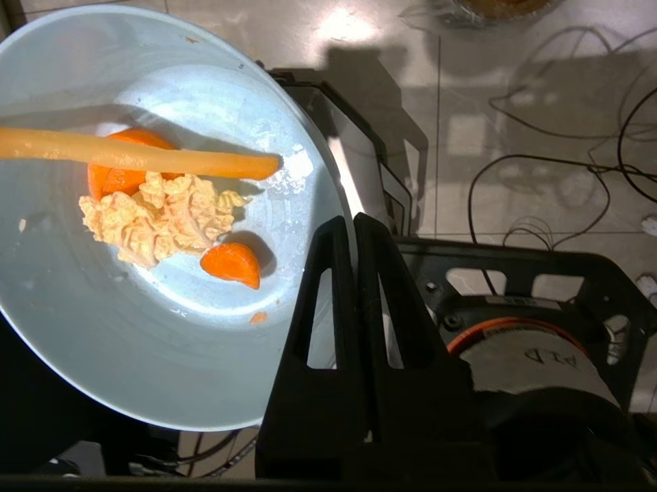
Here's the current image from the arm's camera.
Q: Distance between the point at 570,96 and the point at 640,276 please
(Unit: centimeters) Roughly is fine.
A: 50 centimeters
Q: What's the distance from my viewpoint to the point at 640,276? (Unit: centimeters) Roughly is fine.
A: 113 centimeters
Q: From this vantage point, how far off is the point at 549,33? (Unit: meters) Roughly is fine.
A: 0.94 meters
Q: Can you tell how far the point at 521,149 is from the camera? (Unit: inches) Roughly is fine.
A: 41 inches
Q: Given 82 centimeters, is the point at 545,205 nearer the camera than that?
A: no
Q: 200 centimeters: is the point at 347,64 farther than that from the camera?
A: no
